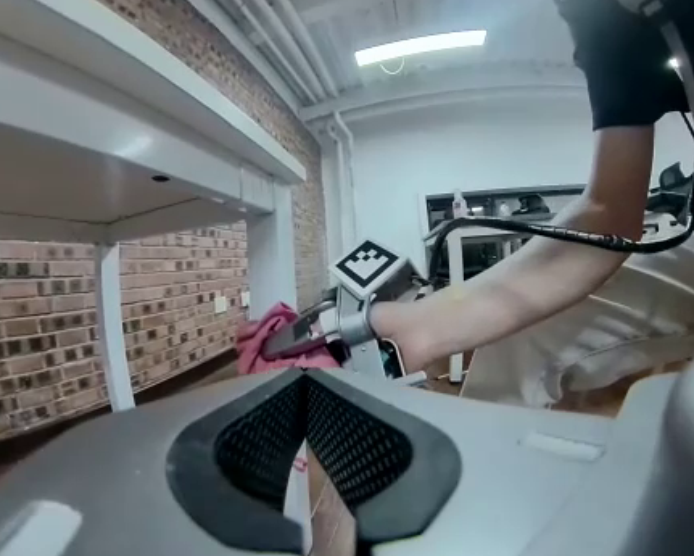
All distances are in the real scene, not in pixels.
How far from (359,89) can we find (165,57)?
3.157 metres

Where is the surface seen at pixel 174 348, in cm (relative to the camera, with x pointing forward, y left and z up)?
(98.3, 81.3, -36.9)

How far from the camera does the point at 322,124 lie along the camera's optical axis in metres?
2.759

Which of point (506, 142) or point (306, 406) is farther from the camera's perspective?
point (506, 142)

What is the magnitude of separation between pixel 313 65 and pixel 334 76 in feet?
1.738

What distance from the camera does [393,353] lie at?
0.225 m

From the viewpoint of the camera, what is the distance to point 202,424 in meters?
0.062

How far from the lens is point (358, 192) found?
315.7 centimetres

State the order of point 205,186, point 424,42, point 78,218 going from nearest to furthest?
1. point 205,186
2. point 78,218
3. point 424,42

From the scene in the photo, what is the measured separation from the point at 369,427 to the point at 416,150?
3.463m

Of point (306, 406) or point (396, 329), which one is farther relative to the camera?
point (396, 329)

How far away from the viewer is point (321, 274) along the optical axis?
10.267ft

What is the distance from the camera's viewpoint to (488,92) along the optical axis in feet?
7.454

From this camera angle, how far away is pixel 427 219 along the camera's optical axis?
9.932 feet

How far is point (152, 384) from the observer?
84.1 centimetres

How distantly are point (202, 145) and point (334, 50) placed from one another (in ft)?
9.483

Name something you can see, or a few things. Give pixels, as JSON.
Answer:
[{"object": "black short sleeve", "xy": [619, 39]}]

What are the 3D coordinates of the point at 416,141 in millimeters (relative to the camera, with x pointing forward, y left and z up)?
(2927, -969, 1767)
